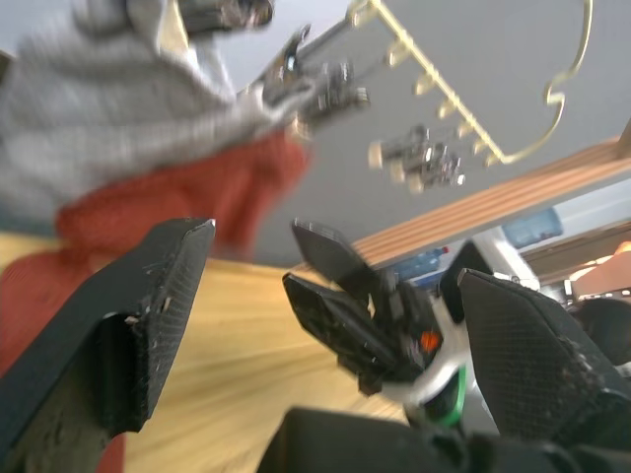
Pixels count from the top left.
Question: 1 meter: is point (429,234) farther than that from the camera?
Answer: No

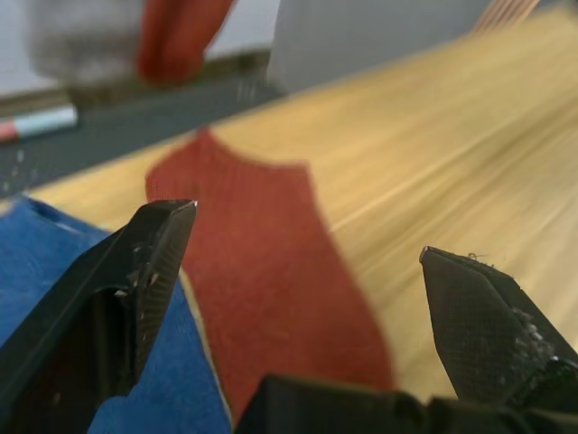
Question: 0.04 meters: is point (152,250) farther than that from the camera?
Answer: Yes

